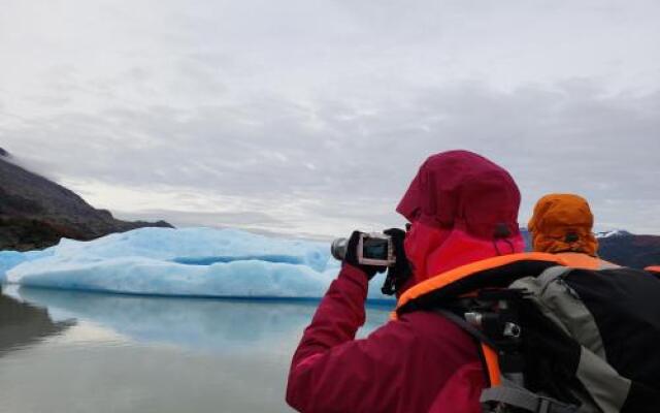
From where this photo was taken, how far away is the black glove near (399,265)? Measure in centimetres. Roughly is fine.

177 cm

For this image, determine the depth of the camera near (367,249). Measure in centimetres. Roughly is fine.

173 cm

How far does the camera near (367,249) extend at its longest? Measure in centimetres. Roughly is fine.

13 cm

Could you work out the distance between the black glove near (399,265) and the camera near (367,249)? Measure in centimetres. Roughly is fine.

9 cm

